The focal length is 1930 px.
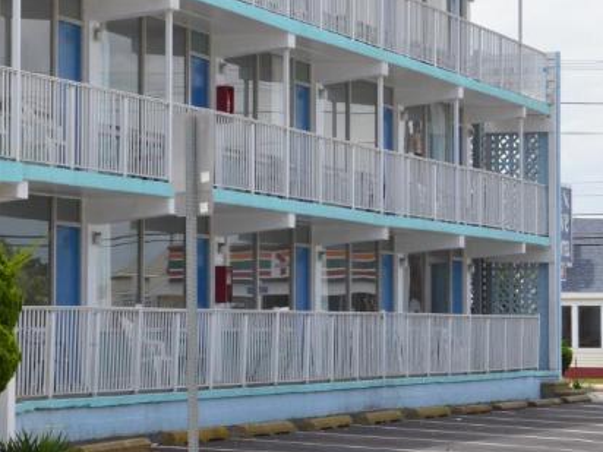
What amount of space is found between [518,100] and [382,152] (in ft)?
23.9

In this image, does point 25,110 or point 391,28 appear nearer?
point 25,110

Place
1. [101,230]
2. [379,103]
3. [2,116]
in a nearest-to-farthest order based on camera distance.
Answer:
[2,116], [101,230], [379,103]

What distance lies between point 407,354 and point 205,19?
25.6ft

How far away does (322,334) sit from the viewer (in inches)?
1181

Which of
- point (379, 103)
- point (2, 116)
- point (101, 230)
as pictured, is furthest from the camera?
point (379, 103)

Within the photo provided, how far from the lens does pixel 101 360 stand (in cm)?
2345

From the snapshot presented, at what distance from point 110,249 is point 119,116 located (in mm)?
2616

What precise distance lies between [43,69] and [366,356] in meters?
9.21

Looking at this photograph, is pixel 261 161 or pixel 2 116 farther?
pixel 261 161

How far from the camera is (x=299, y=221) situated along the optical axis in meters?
31.9

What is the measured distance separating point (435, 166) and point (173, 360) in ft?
36.1

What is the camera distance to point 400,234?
118 ft

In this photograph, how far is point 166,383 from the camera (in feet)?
81.8

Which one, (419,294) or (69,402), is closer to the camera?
(69,402)

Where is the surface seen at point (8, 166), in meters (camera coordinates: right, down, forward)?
(-3.27, -0.67, 21.48)

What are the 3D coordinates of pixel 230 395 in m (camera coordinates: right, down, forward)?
(-0.99, 2.36, 26.99)

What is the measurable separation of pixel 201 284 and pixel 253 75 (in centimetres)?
391

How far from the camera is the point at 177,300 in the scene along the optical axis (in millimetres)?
28184

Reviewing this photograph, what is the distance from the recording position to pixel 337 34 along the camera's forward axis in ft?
103

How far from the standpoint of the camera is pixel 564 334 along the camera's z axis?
6126 centimetres

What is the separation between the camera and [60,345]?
74.1 feet

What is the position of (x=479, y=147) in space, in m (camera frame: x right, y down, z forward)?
(3.87, -1.72, 41.90)
